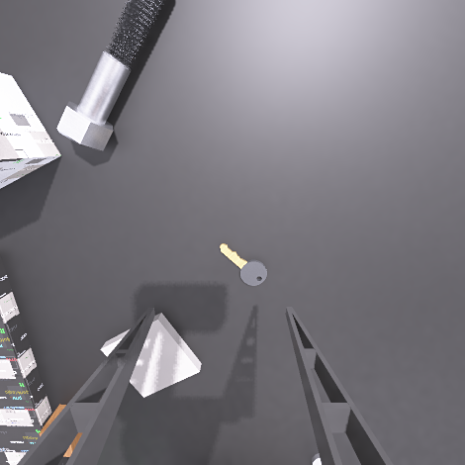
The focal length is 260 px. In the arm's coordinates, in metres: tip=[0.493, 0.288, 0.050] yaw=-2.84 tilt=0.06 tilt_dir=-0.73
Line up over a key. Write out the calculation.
Key: pixel (246, 267)
Spot straight below the gripper: (227, 258)
Error right in the picture: about 0.014 m
Error up in the picture: about -0.006 m
Picture right, in the arm's axes = (cos(yaw), sin(yaw)) = (cos(-2.84), sin(-2.84)) = (-0.955, -0.297)
Picture up, in the arm's axes = (-sin(yaw), cos(yaw)) = (0.297, -0.955)
Move = error right * picture right + error up * picture up = 0.014 * (-0.955, -0.297) + (-0.006) * (0.297, -0.955) = (-0.015, 0.002) m
Target = tip + move = (0.493, 0.288) + (-0.015, 0.002) = (0.478, 0.290) m
Length of the move = sqrt((-0.015)^2 + 0.002^2) = 0.015 m
Lined up already (within 0.02 m)? 0.015 < 0.02, so yes
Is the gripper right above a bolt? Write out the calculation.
Bolt: pixel (111, 73)
Spot straight below the gripper: (227, 258)
Error right in the picture: about -0.058 m
Error up in the picture: about 0.116 m
Picture right, in the arm's axes = (cos(yaw), sin(yaw)) = (cos(-2.84), sin(-2.84)) = (-0.955, -0.297)
Picture up, in the arm's axes = (-sin(yaw), cos(yaw)) = (0.297, -0.955)
Move = error right * picture right + error up * picture up = -0.058 * (-0.955, -0.297) + 0.116 * (0.297, -0.955) = (0.090, -0.094) m
Target = tip + move = (0.493, 0.288) + (0.090, -0.094) = (0.583, 0.194) m
Length of the move = sqrt(0.090^2 + (-0.094)^2) = 0.130 m
Lined up (within 0.02 m)? 0.130 >= 0.02, so no
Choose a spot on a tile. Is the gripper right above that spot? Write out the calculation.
Tile: pixel (159, 358)
Spot straight below the gripper: (227, 258)
Error right in the picture: about -0.057 m
Error up in the picture: about -0.084 m
Picture right, in the arm's axes = (cos(yaw), sin(yaw)) = (cos(-2.84), sin(-2.84)) = (-0.955, -0.297)
Picture up, in the arm's axes = (-sin(yaw), cos(yaw)) = (0.297, -0.955)
Move = error right * picture right + error up * picture up = -0.057 * (-0.955, -0.297) + (-0.084) * (0.297, -0.955) = (0.029, 0.097) m
Target = tip + move = (0.493, 0.288) + (0.029, 0.097) = (0.522, 0.385) m
Length of the move = sqrt(0.029^2 + 0.097^2) = 0.101 m
Lined up (within 0.02 m)? 0.101 >= 0.02, so no
